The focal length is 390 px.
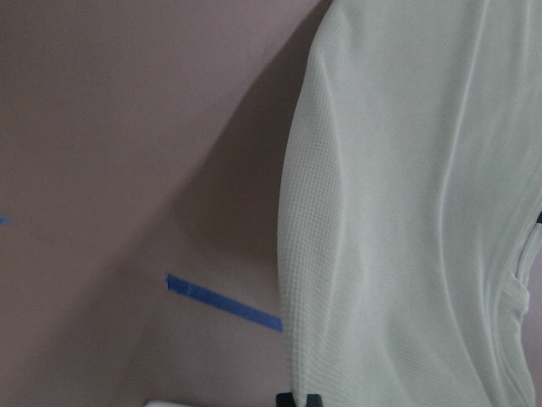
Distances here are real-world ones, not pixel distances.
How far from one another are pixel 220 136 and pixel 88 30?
3.72 inches

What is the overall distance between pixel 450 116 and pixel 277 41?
0.165 metres

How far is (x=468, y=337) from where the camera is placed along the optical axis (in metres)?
0.367

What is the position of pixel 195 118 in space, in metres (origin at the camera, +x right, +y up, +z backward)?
(-0.048, 0.055, -0.249)

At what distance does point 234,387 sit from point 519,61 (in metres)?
0.376

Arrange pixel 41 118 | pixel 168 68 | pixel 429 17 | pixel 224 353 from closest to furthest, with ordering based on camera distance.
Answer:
pixel 41 118
pixel 168 68
pixel 224 353
pixel 429 17

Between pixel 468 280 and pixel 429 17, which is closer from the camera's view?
pixel 429 17

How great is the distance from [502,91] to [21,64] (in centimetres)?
37.6

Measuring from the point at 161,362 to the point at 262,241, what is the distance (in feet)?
0.351

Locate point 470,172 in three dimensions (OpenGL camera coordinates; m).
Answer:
(0.181, 0.030, -0.358)

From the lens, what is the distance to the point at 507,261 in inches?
15.60

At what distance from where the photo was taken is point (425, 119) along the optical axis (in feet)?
1.057

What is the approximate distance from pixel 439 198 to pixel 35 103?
0.305 m

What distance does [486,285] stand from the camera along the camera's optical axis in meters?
0.387

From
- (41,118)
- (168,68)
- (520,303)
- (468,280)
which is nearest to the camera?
(41,118)

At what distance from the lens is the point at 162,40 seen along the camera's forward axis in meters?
0.233

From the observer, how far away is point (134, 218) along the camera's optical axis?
0.798ft

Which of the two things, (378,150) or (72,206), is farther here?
(378,150)

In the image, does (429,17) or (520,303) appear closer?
(429,17)

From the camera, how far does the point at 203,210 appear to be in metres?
0.261

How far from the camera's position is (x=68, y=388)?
244 mm

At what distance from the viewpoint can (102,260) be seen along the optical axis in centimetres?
24.0

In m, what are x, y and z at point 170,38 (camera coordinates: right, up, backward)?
(-0.060, 0.100, -0.235)
